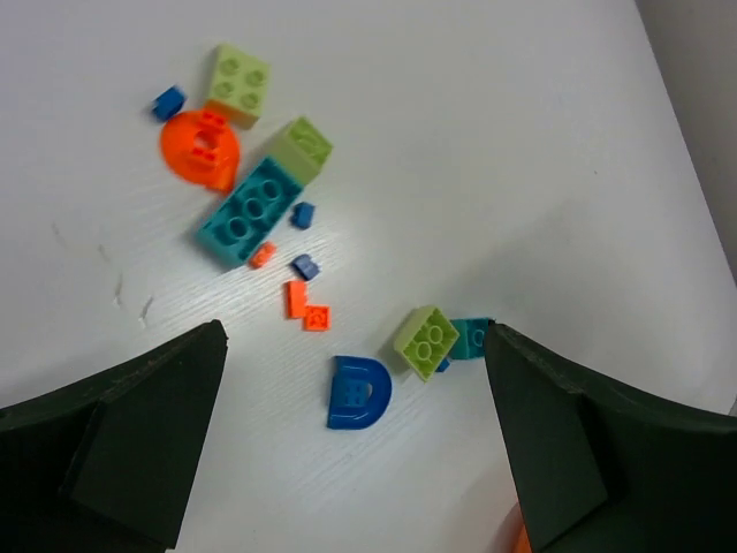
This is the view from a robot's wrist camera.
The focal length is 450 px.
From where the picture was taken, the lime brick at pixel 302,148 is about 29.2 centimeters away.
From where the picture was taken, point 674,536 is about 6.2 centimeters away.
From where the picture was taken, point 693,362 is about 58.8 centimeters away.
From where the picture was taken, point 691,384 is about 57.6 centimeters away.
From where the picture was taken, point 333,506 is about 29.2 centimeters away.
